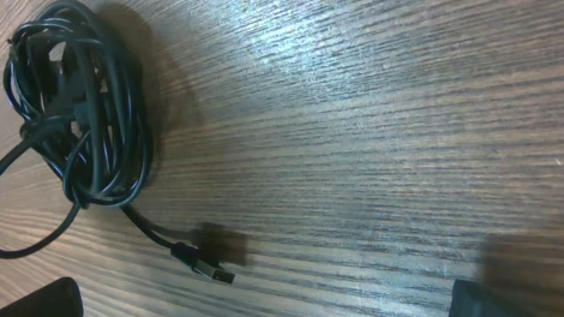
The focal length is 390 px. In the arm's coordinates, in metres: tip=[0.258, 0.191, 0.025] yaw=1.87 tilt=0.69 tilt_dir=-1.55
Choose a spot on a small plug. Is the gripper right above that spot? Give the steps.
Small plug: at (204, 265)
Spot straight below the gripper: (346, 241)
Offset right in the picture ≈ -0.066 m
Offset up in the picture ≈ -0.031 m
Picture right, in the arm's axes = (cos(yaw), sin(yaw)) = (cos(1.87), sin(1.87)) = (-0.295, 0.956)
Picture up, in the arm's axes = (-sin(yaw), cos(yaw)) = (-0.956, -0.295)
Move = offset right × picture right + offset up × picture up = -0.066 × (-0.295, 0.956) + (-0.031) × (-0.956, -0.295) = (0.049, -0.054) m
Goal = tip + move = (0.258, 0.191) + (0.049, -0.054) = (0.307, 0.137) m
Length of the move = √(0.049² + (-0.054)²) = 0.073 m
Lined up (within 0.02 m)? 0.073 ≥ 0.02, so no
